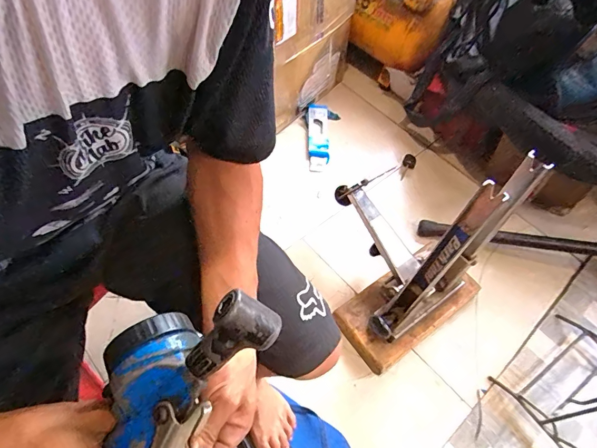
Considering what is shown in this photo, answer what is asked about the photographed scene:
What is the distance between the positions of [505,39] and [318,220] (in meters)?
0.713

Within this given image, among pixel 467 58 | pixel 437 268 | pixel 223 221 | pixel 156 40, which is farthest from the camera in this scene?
pixel 467 58

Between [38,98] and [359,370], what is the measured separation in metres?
0.884

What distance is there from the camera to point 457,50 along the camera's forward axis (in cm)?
118.6

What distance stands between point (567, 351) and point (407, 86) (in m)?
0.945

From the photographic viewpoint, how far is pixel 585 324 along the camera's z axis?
1013mm

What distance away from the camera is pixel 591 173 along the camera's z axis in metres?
1.050

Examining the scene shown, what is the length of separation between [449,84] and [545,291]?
68.9cm

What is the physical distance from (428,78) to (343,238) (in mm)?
646

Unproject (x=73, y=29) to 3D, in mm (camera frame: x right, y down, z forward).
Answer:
(-116, -100, 203)

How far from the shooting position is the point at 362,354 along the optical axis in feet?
3.103

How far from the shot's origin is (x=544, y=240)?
1.080 metres

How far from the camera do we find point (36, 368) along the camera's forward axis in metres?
0.438

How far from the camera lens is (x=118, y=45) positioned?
0.735 ft

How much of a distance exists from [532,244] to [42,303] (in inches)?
44.94

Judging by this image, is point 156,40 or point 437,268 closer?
point 156,40

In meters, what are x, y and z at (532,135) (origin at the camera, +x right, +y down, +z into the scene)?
(0.653, -0.246, 1.091)

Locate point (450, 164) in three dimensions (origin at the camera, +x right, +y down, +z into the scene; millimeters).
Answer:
(509, -200, 1313)

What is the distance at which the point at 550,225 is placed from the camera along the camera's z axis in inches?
47.74

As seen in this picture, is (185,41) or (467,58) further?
(467,58)

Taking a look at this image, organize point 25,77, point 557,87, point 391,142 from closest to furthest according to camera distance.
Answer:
point 25,77, point 557,87, point 391,142

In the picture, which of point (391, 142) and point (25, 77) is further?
point (391, 142)

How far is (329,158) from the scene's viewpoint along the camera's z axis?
1288 mm
